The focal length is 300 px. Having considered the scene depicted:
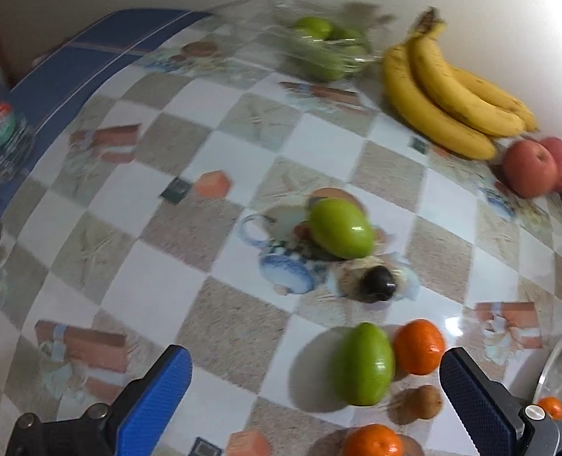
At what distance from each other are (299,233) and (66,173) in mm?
239

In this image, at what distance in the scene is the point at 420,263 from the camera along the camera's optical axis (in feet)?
0.740

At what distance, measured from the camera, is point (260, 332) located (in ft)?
0.635

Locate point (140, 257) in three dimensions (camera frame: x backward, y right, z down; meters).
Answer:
(-0.210, -0.108, 0.020)

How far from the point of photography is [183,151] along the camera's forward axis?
0.840ft

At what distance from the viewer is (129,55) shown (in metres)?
0.338

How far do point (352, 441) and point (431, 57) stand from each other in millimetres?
358

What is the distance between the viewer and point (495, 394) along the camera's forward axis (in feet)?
0.203

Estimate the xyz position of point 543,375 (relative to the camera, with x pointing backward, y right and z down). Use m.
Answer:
(-0.155, 0.218, 0.119)

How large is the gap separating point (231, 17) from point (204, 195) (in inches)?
10.09

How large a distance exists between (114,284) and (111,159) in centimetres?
12.4

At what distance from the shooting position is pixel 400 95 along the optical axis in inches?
11.19

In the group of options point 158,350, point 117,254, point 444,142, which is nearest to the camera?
point 158,350

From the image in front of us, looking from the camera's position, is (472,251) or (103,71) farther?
(103,71)

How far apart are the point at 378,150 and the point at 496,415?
10.13 inches

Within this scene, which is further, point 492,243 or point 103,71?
point 103,71

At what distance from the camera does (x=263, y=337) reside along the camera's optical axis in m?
0.192

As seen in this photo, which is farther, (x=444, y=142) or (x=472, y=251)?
(x=444, y=142)

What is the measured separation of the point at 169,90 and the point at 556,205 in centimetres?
52.2

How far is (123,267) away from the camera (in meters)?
0.205

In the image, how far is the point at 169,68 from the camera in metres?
0.313

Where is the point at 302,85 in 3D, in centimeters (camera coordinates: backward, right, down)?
(-31.4, 2.1, -16.3)

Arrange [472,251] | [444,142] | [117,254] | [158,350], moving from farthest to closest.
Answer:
[444,142] > [472,251] > [117,254] > [158,350]
